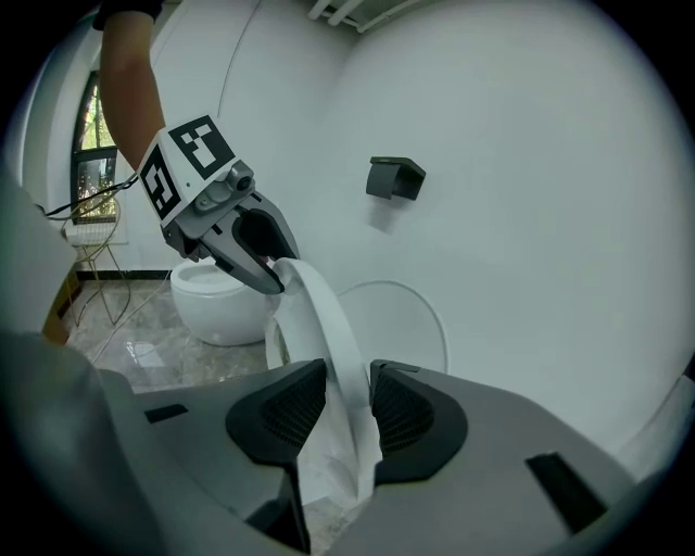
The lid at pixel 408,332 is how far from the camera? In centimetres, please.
23.1

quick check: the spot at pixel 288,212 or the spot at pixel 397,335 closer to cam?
spot at pixel 397,335

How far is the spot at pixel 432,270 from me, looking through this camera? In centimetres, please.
46.1

